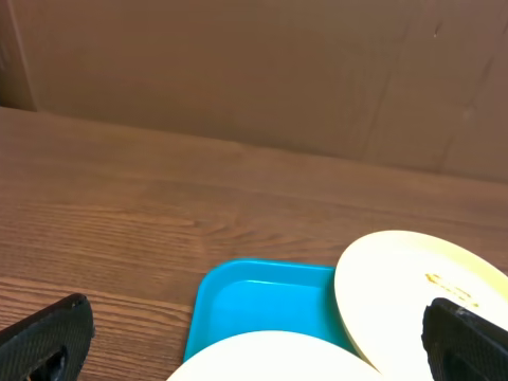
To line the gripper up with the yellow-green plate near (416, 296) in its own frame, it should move 14.8 centimeters to the right and 15.8 centimeters down.
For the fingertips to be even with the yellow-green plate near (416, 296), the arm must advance 17.4 centimeters.
